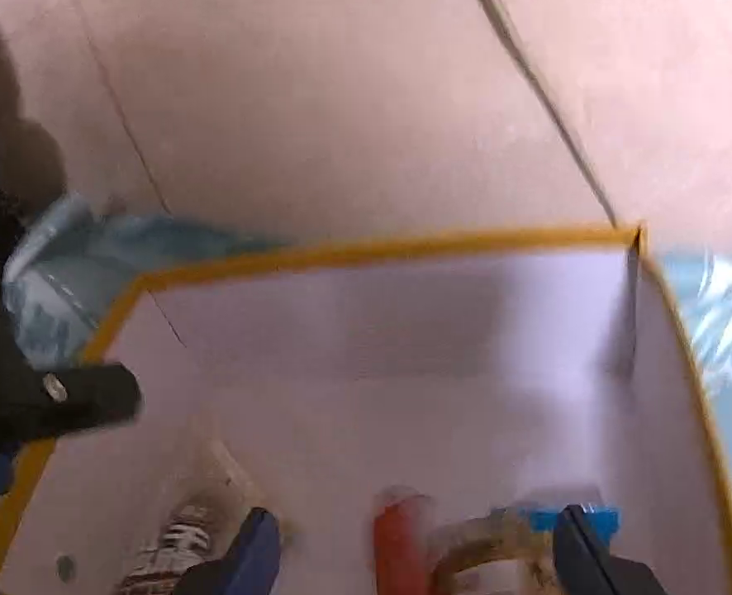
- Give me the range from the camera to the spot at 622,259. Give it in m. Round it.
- About 0.24 m
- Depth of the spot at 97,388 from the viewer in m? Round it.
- About 0.11 m
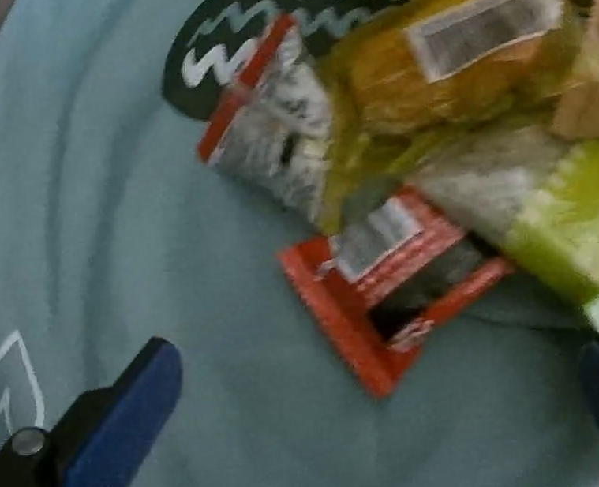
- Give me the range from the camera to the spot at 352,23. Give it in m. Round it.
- About 0.20 m
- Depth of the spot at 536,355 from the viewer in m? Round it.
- About 0.16 m
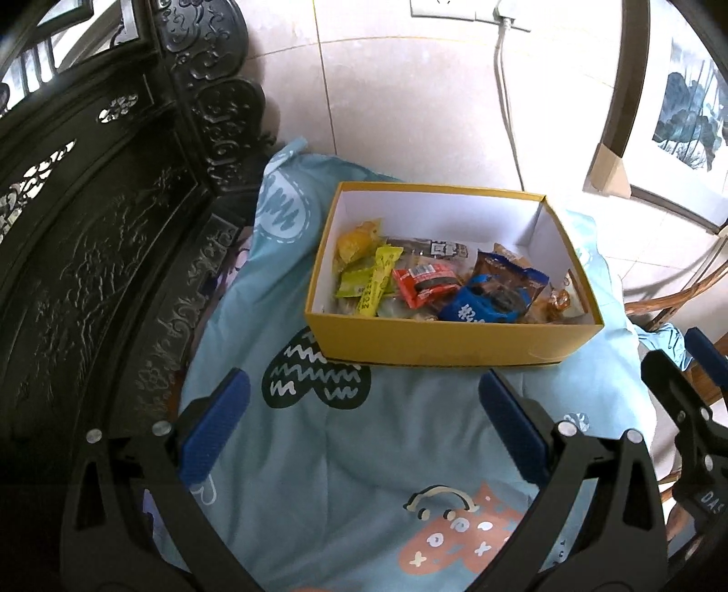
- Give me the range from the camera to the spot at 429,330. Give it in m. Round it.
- About 0.25 m
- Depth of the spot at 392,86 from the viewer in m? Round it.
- About 0.32 m
